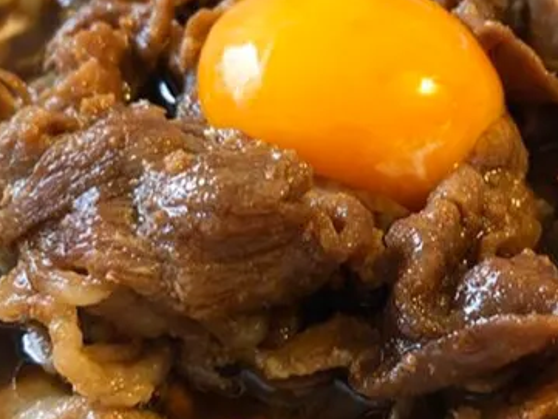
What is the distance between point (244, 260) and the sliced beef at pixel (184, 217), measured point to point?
0.9 cm
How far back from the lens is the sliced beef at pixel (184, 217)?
26.1 cm
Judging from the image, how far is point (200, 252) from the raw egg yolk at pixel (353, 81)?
3.8 cm
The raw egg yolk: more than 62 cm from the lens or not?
Nope
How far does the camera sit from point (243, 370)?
27.3 cm
